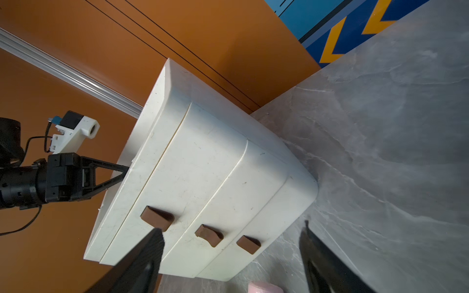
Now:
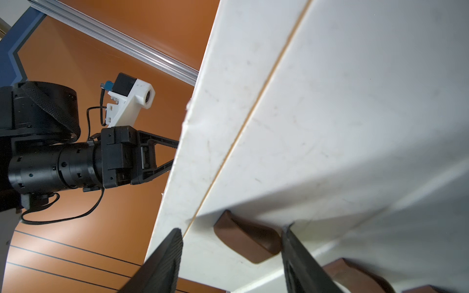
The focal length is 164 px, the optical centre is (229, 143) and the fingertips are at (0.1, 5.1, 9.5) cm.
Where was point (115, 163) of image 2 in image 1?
[58, 181]
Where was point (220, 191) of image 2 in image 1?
[144, 196]
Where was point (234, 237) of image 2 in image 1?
[151, 217]
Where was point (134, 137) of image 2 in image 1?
[78, 161]
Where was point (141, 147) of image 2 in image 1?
[83, 169]
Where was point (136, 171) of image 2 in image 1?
[76, 188]
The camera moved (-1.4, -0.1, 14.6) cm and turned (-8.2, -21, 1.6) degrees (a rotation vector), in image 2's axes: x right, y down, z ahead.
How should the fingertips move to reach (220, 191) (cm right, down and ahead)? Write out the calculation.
Same point in image 1: (144, 196)
Lens distortion: small, but non-square pixels can throw off triangulation
Estimated depth: about 8.8 cm
Right of the camera: about -0.5 cm
Down from the camera: about 2.4 cm
Offset = (right, down, depth) - fingertips = (-0.5, 2.4, 8.8) - (0.1, 5.1, 9.5) = (-0.6, -2.7, -0.7) cm
Would closing now pinch that exact spot? no
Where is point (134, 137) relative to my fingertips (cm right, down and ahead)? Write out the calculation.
Same point in image 1: (78, 161)
Lens distortion: small
Corrected for the turn = (78, 161) rotated by (8.2, 21, -1.6) degrees = (165, 139)
Shift in x = 165 - 134 = 31 px
Pixels from centre = 165 - 229 = -64 px
Depth = (focal length * move right - pixels from centre * move ahead) / shift = (164 * (-1.4) - (-64) * 14.6) / 31 = (-229.6 - (-934.4)) / 31 = 704.8 / 31 = 22.7 cm
Right of the camera = (x - centre x) * depth / focal length = (134 - 229) * 22.7 / 164 = -13.1 cm
Down from the camera = (y - centre y) * depth / focal length = (137 - 143) * 22.7 / 164 = -0.8 cm
Offset = (right, down, depth) - fingertips = (-13.1, -0.8, 22.7) - (0.1, 5.1, 9.5) = (-13.2, -5.9, 13.2) cm
Would closing now pinch that exact spot? no
